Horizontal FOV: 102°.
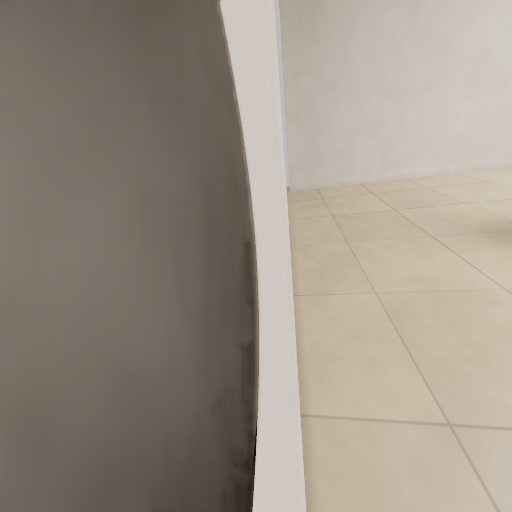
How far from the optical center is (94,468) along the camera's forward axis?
15.3 centimetres

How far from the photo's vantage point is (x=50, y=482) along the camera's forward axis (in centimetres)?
12.6

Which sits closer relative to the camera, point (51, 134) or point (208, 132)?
point (51, 134)

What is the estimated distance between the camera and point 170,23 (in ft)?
0.999

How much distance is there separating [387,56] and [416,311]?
2.894m

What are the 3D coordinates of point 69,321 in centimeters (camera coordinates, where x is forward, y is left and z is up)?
(14.3, 12.9, -4.5)

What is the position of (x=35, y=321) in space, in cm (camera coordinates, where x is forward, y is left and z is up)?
(12.4, 13.2, -3.9)

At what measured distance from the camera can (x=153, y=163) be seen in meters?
0.245

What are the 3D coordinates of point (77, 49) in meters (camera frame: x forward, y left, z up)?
(0.161, 0.139, 0.161)

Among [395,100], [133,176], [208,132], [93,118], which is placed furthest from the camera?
[395,100]

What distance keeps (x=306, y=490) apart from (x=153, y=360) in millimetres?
673

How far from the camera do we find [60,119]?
145 millimetres

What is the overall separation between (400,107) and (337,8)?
124.9 cm

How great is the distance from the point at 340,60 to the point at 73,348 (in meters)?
3.376

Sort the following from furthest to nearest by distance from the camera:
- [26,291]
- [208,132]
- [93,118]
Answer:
[208,132] > [93,118] > [26,291]

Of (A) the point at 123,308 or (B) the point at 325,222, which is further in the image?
(B) the point at 325,222

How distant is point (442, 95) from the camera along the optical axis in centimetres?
242.2

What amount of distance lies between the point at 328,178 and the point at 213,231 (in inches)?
119.99

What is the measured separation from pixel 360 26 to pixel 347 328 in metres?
3.129

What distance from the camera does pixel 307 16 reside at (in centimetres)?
221.3

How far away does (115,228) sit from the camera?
0.185 metres

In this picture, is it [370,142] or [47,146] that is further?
[370,142]

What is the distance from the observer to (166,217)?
26.4cm
